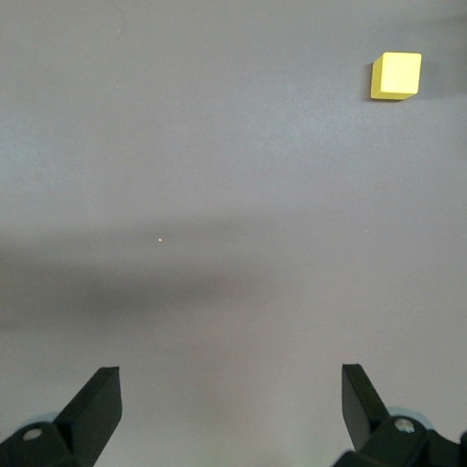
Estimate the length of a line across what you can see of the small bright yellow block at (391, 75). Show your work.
Real size ≈ 5.8 cm
Edge pixels: (373, 74), (418, 77)
Size in the image = √((418 − 373)² + (77 − 74)²) = 45 px
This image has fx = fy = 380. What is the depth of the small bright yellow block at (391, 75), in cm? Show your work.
Distance from the camera = focal length × real size / size in the image = 380 × 5.8 / 45 = 49.0 cm
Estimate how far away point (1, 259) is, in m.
0.579
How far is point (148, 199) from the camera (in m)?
0.560
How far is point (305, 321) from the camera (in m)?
0.589
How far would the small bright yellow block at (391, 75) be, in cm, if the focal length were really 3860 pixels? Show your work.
Distance from the camera = focal length × real size / size in the image = 3860 × 5.8 / 45 = 497.5 cm
